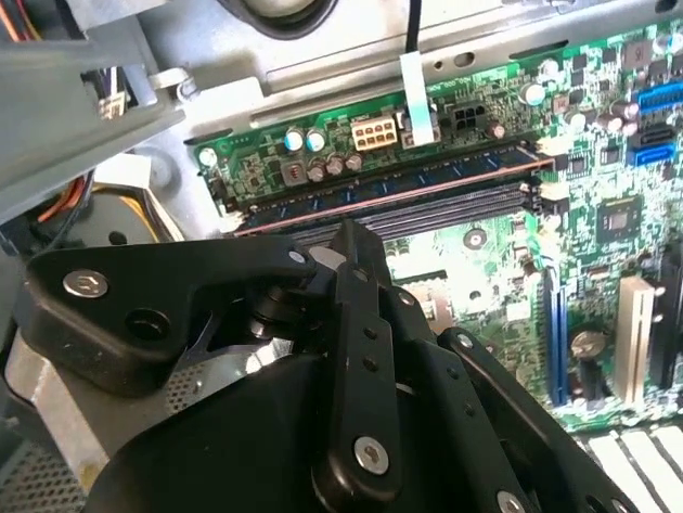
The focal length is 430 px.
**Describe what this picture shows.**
A black robotic gripper is held over a green circuit board inside an open computer case, with memory slots, connectors and cables in view.

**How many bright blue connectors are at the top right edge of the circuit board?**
There are two bright blue connectors there.

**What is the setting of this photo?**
Inside an open computer case

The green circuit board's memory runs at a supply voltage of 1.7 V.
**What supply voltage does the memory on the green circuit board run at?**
The memory runs at 1.7 V.

**Please identify which of the spot at column 170, row 249 and the spot at column 398, row 178 is nearest the camera.**
The spot at column 170, row 249

